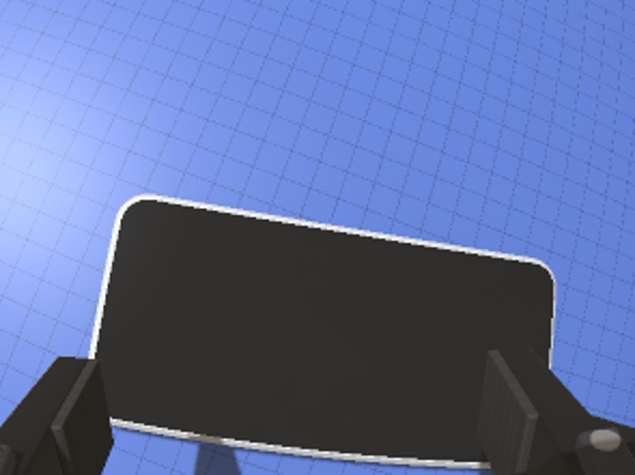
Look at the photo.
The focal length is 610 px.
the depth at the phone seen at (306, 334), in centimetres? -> 17.4 centimetres.
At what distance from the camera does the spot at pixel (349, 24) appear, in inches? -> 8.2 inches.
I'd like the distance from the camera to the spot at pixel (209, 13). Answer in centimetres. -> 19.9 centimetres.
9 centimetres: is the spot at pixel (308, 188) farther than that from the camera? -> Yes.
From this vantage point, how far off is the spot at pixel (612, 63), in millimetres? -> 226 millimetres.
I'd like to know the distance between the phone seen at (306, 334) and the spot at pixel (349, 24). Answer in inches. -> 4.3 inches.
